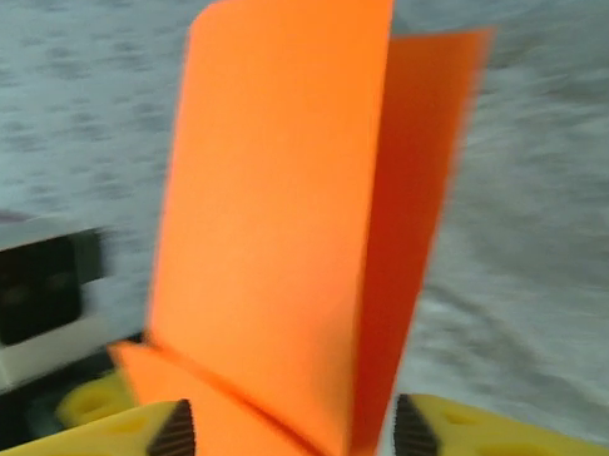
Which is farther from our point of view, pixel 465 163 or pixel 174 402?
pixel 465 163

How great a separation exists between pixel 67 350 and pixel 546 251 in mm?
411

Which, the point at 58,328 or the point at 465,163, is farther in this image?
the point at 465,163

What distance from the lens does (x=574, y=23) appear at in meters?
0.568

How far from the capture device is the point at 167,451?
0.079 metres

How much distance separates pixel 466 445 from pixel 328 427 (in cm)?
4.8

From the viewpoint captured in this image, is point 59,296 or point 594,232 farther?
point 594,232

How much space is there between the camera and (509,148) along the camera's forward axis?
1.808 ft

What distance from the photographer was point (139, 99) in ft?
2.274

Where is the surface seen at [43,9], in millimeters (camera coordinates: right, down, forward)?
(-329, -276, 604)

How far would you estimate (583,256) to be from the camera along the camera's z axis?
0.427 metres

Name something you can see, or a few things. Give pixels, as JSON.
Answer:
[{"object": "sheet", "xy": [275, 222]}]

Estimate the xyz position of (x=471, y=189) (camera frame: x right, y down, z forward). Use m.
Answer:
(0.191, -0.044, 0.565)

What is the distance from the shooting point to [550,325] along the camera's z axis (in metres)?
0.419

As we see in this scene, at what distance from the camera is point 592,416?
362mm

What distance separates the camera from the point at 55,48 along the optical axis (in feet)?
2.022

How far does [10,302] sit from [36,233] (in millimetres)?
28

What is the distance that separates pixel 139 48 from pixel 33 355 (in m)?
0.586
